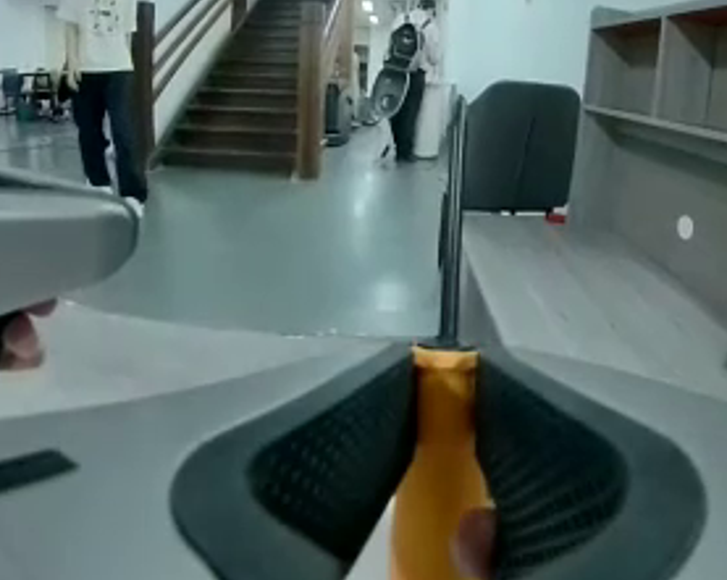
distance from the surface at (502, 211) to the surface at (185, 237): 1.55 metres
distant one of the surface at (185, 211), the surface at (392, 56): the surface at (392, 56)
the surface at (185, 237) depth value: 1.98 metres
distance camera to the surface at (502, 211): 1.15 metres
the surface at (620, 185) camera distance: 0.88 metres
